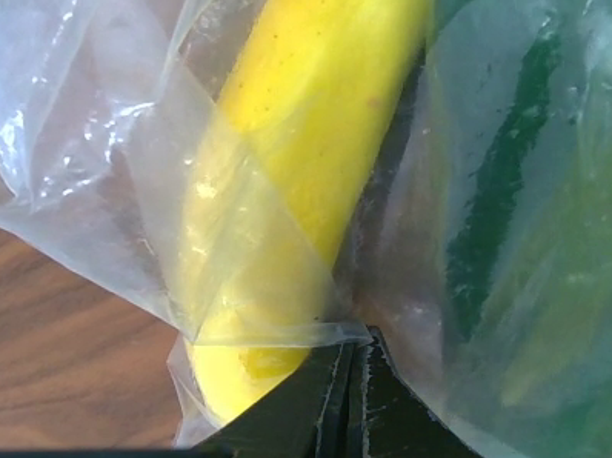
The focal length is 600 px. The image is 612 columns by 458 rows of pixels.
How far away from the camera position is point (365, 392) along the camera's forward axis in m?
0.097

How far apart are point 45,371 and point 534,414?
171 mm

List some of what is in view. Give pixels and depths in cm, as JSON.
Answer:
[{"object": "zip-top bag", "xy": [57, 29], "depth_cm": 14.8}]

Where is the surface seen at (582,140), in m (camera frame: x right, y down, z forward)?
(0.047, -0.015, 0.098)

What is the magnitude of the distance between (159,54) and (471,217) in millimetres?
83

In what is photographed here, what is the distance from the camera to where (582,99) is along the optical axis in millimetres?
95

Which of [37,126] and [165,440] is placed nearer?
[37,126]

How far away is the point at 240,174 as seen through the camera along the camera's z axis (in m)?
0.121

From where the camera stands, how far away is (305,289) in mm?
130

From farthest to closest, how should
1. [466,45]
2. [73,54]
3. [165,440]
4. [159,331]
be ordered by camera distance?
1. [165,440]
2. [159,331]
3. [73,54]
4. [466,45]

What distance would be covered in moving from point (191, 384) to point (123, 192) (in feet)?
0.216

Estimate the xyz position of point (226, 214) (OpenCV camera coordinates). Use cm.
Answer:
(-1.6, -0.3, 12.4)

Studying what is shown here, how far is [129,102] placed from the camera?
15.4 centimetres

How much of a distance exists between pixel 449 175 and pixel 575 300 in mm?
35

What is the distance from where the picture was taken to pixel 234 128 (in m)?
0.119

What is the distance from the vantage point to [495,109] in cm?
10.2

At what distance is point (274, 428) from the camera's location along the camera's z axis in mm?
84

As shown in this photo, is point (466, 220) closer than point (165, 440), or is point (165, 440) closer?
point (466, 220)
